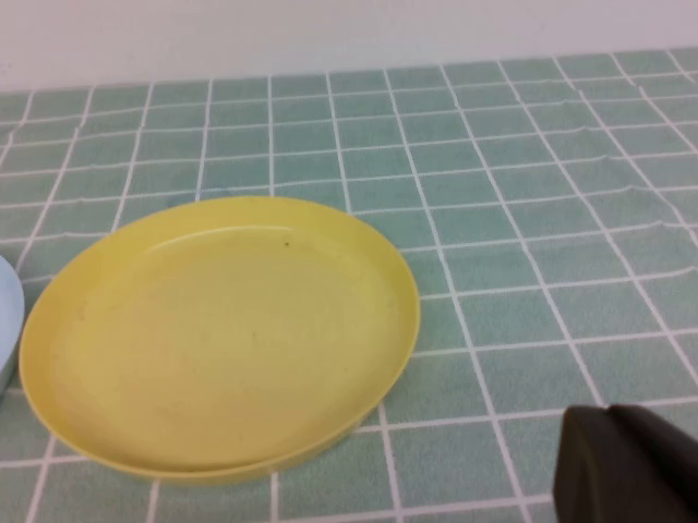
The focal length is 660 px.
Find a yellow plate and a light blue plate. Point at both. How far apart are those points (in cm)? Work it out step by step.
Yellow plate: at (226, 335), depth: about 33.4 cm
Light blue plate: at (15, 296), depth: about 34.3 cm
Difference across the image: about 11.2 cm
Depth difference = 34.3 - 33.4 = 0.9 cm
Total distance = sqrt(difference across the image^2 + depth difference^2) = sqrt(11.2^2 + 0.9^2) = 11.2 cm
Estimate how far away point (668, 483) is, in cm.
8.6
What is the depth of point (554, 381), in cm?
30.7
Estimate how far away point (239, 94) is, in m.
0.545
